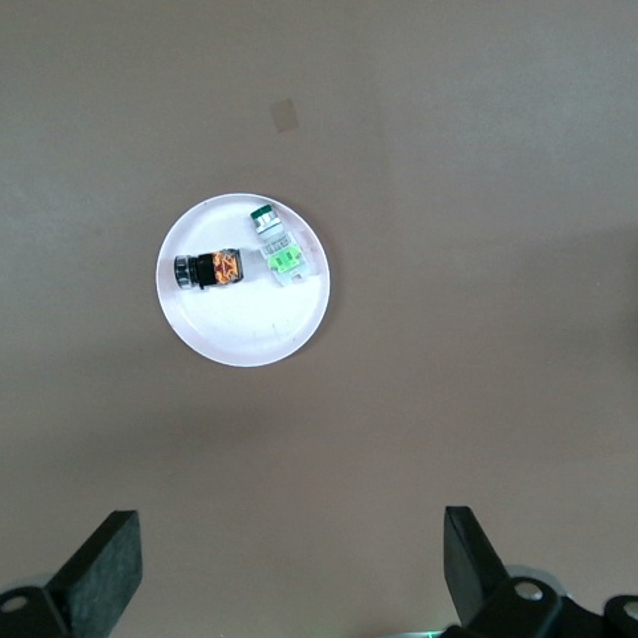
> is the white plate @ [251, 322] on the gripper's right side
No.
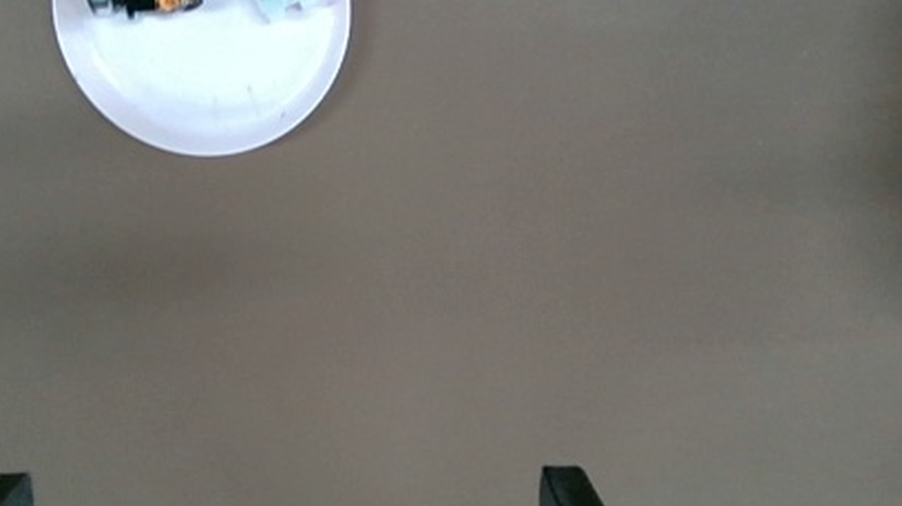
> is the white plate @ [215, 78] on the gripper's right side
No.
